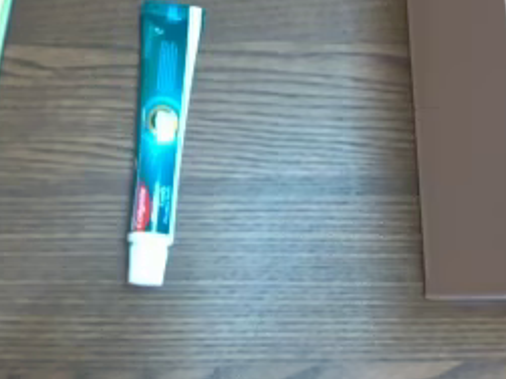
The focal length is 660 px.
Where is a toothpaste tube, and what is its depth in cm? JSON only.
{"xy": [170, 19], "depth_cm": 34.1}
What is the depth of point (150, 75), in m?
0.326
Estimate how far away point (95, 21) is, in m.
0.345
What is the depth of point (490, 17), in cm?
26.0
